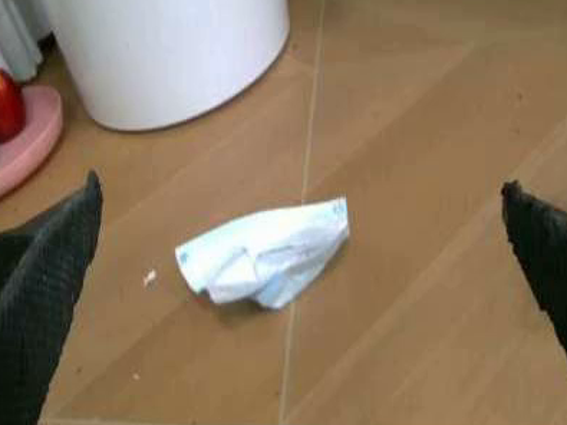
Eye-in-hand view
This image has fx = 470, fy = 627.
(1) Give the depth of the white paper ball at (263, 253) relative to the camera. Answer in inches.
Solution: about 16.7 in
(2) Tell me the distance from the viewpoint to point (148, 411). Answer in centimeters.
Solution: about 39.0 cm
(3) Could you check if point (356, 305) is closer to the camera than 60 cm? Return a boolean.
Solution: true
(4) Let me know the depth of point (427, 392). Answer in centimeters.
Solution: about 35.5 cm
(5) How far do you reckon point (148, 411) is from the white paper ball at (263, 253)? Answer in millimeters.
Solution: about 141 mm
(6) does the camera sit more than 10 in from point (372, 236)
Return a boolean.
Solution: true
